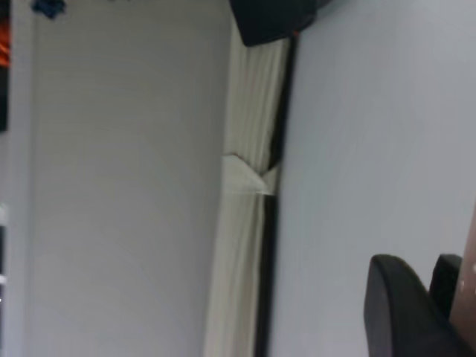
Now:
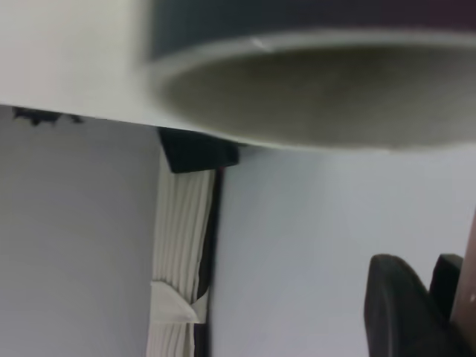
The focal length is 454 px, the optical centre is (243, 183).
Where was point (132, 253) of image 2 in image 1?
[204, 130]
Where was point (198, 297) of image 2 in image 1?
[268, 169]
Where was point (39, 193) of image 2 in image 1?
[117, 66]
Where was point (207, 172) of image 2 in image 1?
[281, 43]
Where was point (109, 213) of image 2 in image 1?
[183, 89]
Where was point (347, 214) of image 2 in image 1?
[435, 60]
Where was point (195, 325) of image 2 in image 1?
[264, 196]
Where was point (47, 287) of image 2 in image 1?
[129, 157]
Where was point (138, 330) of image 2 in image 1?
[211, 202]
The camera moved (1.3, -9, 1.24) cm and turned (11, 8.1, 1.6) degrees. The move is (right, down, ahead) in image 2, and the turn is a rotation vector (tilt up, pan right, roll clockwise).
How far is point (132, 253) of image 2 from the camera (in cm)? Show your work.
Match in image 1: (204, 130)
Lens distortion: small
Without the rotation = (204, 130) rotated by (-11, -8.1, -1.6) degrees = (138, 219)
Disparity in y = 219 - 253 = -34 px
Pixels from centre = 219 - 183 = 36 px
Depth = (focal length × move down - pixels from centre × move ahead) / disparity = (454 × (-9) - 36 × 1.24) / (-34) = (-4086 - 44.64) / (-34) = -4130.64 / (-34) = 121.5 cm
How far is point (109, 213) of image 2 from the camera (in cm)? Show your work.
Match in image 1: (183, 89)
Lens distortion: small
Without the rotation = (183, 89) rotated by (-11, -8.1, -1.6) degrees = (116, 179)
Disparity in y = 179 - 213 = -34 px
Pixels from centre = 179 - 183 = -4 px
Depth = (focal length × move down - pixels from centre × move ahead) / disparity = (454 × (-9) - (-4) × 1.24) / (-34) = (-4086 - (-4.96)) / (-34) = -4081.04 / (-34) = 120.0 cm
